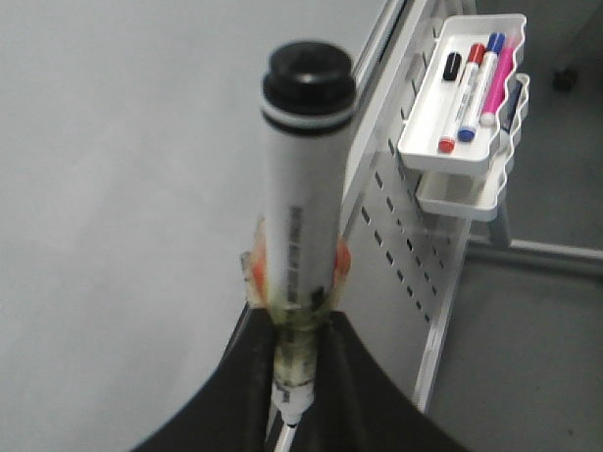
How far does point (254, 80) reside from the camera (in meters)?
0.269

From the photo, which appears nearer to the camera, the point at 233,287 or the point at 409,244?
the point at 233,287

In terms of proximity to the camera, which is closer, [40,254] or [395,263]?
[40,254]

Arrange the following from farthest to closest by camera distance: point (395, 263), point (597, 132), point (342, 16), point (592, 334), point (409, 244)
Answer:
point (597, 132), point (592, 334), point (409, 244), point (395, 263), point (342, 16)

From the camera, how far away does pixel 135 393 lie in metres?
0.227

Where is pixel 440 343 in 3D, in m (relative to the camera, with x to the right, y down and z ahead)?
(0.185, 0.156, 0.655)

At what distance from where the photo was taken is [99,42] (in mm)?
187

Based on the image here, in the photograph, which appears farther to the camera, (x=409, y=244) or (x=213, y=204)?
(x=409, y=244)

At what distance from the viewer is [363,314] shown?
45.6 cm

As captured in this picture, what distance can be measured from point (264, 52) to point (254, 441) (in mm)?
244

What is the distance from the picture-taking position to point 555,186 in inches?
46.04

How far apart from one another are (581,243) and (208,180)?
1066mm

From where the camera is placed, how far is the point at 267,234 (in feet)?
0.319

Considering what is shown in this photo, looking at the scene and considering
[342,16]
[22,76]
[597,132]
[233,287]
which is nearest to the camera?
[22,76]

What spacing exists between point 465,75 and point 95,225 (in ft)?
1.439

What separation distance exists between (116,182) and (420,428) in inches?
6.63

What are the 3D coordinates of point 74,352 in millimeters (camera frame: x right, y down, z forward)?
(-91, 50, 197)

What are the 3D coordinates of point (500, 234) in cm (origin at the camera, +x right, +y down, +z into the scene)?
(41.4, 1.8, 101.5)

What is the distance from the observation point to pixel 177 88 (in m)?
0.223

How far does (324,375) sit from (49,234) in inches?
5.09

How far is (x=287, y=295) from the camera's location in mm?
105

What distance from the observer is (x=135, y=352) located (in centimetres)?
22.3

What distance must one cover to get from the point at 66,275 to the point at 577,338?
1007 millimetres
